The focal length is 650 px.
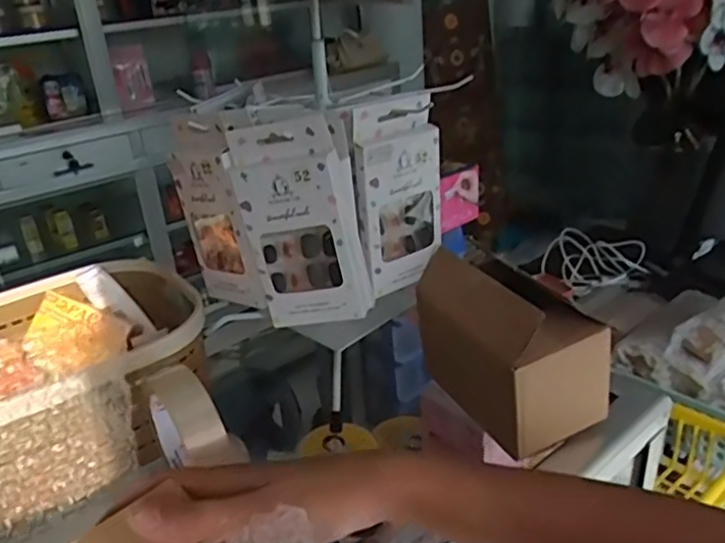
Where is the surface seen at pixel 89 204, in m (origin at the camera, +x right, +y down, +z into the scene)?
(-0.745, -0.183, 1.784)

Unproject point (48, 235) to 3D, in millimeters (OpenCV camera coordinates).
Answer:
(-826, -95, 1719)

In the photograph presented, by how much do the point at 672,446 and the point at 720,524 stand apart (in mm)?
529

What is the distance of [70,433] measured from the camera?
1.359 ft

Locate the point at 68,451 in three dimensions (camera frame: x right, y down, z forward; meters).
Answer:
(-0.187, 0.115, 0.417)

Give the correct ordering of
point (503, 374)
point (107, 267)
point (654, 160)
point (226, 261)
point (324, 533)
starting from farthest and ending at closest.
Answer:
1. point (654, 160)
2. point (107, 267)
3. point (226, 261)
4. point (503, 374)
5. point (324, 533)

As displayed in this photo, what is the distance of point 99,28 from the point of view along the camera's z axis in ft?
5.592

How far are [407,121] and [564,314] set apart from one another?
176mm

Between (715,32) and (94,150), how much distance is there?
4.565ft

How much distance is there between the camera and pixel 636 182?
1274mm

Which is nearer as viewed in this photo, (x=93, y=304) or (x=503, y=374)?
(x=503, y=374)

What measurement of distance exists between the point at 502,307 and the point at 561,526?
0.161m

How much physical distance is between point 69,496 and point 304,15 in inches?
83.70

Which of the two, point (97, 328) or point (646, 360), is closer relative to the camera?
point (97, 328)

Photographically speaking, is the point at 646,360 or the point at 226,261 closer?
the point at 226,261

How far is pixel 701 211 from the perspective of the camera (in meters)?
0.961

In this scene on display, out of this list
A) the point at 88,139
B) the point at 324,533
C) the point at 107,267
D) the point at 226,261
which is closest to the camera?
the point at 324,533

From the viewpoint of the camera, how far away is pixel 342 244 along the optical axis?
440 mm

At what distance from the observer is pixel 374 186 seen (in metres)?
0.460

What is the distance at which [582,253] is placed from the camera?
1.172 meters

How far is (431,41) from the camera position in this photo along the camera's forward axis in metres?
2.584

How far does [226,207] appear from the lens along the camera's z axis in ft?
1.500

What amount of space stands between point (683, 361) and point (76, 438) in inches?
24.48
